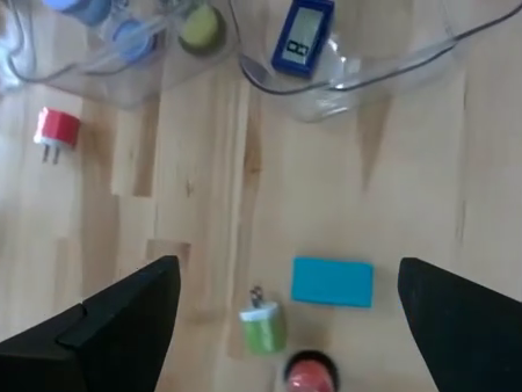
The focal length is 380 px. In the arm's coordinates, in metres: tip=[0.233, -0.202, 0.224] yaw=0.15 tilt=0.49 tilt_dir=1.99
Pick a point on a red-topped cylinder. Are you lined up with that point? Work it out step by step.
Red-topped cylinder: pixel (310, 377)
Where the gripper would land: (299, 265)
Gap right in the picture ≈ 0.007 m
Gap up in the picture ≈ -0.087 m
Picture right, in the arm's axes = (cos(yaw), sin(yaw)) = (cos(0.15), sin(0.15)) = (0.989, 0.149)
Picture up, in the arm's axes = (-sin(yaw), cos(yaw)) = (-0.149, 0.989)
Move = gap right * picture right + gap up * picture up = 0.007 * (0.989, 0.149) + (-0.087) * (-0.149, 0.989) = (0.020, -0.085) m
Goal = tip + move = (0.233, -0.202) + (0.020, -0.085) = (0.253, -0.287) m
Length of the move = sqrt(0.020^2 + (-0.085)^2) = 0.087 m
Lined up (within 0.02 m)? 0.087 >= 0.02, so no
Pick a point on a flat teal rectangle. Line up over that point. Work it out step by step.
Flat teal rectangle: pixel (332, 282)
Where the gripper would land: (299, 265)
Gap right in the picture ≈ 0.026 m
Gap up in the picture ≈ -0.014 m
Picture right, in the arm's axes = (cos(yaw), sin(yaw)) = (cos(0.15), sin(0.15)) = (0.989, 0.149)
Picture up, in the arm's axes = (-sin(yaw), cos(yaw)) = (-0.149, 0.989)
Move = gap right * picture right + gap up * picture up = 0.026 * (0.989, 0.149) + (-0.014) * (-0.149, 0.989) = (0.028, -0.010) m
Goal = tip + move = (0.233, -0.202) + (0.028, -0.010) = (0.261, -0.212) m
Length of the move = sqrt(0.028^2 + (-0.010)^2) = 0.030 m
Lined up to begin with (within 0.02 m)? 0.030 >= 0.02, so no
